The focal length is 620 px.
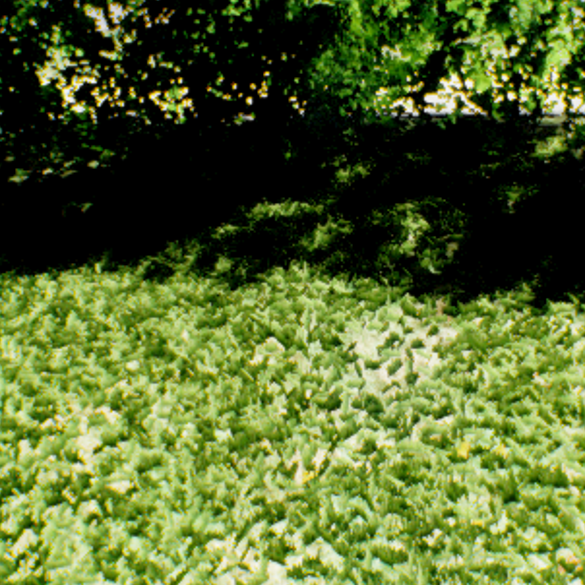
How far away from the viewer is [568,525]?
250cm

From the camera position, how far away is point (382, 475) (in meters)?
2.81

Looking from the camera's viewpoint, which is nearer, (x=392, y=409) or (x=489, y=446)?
(x=489, y=446)

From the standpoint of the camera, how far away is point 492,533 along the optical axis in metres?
2.50

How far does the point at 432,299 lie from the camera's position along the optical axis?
12.1 ft

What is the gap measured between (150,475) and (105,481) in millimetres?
243

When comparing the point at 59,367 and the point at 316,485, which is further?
the point at 59,367

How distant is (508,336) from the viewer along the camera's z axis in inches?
129

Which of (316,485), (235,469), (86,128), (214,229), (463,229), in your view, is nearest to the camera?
(316,485)

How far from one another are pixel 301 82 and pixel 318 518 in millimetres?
3152

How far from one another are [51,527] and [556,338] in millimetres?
2576

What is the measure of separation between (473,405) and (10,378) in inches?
102

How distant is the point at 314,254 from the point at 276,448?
58.7 inches

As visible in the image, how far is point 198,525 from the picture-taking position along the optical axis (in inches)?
111

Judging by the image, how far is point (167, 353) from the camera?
143 inches

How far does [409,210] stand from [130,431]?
232 centimetres

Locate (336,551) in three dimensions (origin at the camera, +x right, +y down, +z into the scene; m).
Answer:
(0.20, 1.03, 2.66)

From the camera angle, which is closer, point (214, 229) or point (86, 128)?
point (214, 229)

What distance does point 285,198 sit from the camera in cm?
478

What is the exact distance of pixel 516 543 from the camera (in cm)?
251

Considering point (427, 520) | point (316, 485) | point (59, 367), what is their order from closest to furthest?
point (427, 520), point (316, 485), point (59, 367)

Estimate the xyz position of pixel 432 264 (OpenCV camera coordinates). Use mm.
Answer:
(920, -192, 3924)

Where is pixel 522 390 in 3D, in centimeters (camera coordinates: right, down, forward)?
(113, 47, 298)
